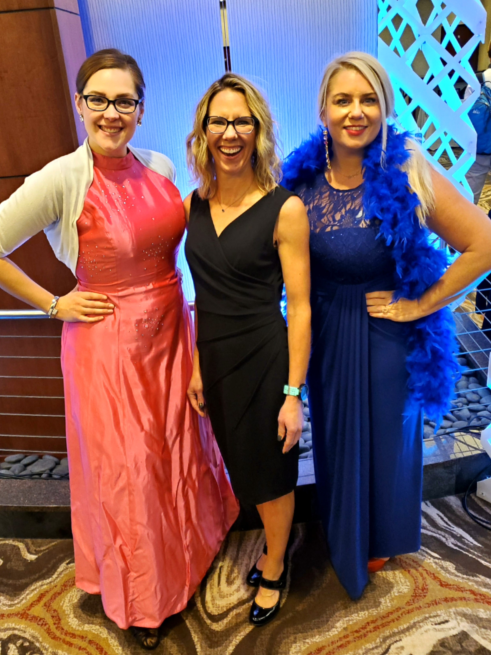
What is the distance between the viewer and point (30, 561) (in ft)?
6.62

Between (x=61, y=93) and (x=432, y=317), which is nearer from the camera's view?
(x=432, y=317)

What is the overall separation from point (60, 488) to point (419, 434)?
1.45 m

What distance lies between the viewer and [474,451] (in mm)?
2195

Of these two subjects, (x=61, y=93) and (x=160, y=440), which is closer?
(x=160, y=440)

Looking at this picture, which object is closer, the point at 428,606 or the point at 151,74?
the point at 428,606

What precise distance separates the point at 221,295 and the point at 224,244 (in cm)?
14

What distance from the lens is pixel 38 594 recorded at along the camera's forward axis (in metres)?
1.85

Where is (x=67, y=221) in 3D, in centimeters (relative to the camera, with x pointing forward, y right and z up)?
(144, -49, 29)

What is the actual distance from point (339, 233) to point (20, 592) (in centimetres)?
168

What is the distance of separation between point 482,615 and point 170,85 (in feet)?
7.62

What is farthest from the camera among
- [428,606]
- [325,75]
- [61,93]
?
[61,93]

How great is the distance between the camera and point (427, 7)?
11.5 meters

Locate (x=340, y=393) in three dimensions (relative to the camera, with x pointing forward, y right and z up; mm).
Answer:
(1621, 294, -205)

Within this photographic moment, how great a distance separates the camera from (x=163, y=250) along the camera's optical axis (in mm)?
1531

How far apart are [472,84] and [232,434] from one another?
1737mm

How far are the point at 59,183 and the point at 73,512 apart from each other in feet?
3.43

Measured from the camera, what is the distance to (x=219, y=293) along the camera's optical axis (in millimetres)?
1446

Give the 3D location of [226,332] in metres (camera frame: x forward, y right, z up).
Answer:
(1.46, -0.05, -0.01)

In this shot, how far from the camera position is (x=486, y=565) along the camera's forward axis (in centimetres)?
185

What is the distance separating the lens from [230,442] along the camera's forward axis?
5.05ft

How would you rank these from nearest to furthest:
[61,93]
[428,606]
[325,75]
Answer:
[325,75] → [428,606] → [61,93]

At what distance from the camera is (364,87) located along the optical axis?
1.37 m
